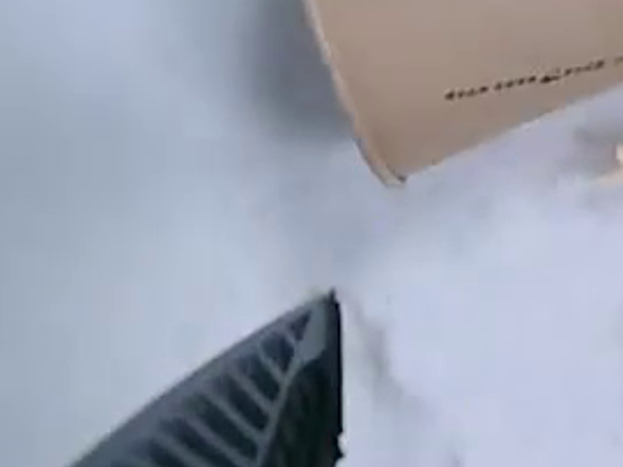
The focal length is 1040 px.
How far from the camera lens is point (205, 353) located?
0.925 ft

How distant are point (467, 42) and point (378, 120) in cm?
2.1

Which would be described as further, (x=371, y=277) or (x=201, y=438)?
(x=371, y=277)

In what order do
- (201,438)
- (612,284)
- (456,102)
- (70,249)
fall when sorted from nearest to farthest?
(201,438) → (456,102) → (612,284) → (70,249)

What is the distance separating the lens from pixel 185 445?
0.349 feet

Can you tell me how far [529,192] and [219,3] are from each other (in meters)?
0.09

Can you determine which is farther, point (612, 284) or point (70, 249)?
point (70, 249)

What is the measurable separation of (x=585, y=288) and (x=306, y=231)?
7.1cm

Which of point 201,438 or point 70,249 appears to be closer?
point 201,438

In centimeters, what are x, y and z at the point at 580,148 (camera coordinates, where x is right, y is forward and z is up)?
(6.4, 24.3, 2.0)

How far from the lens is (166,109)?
10.68 inches

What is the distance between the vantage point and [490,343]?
26.0 cm

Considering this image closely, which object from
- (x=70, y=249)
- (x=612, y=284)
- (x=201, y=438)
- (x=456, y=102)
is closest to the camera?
(x=201, y=438)

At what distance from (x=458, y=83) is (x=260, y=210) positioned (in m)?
0.10

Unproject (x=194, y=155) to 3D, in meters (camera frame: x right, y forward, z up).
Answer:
(-0.030, 0.272, 0.020)

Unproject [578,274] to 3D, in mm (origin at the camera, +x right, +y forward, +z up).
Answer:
(65, 250, -10)

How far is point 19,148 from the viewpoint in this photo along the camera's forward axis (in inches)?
11.23

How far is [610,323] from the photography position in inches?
9.84

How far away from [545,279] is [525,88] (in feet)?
0.25

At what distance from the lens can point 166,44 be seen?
0.27 meters

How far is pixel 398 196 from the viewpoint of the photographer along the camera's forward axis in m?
0.26

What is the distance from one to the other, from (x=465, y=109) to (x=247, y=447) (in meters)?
0.10

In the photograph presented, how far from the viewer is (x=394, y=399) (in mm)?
270
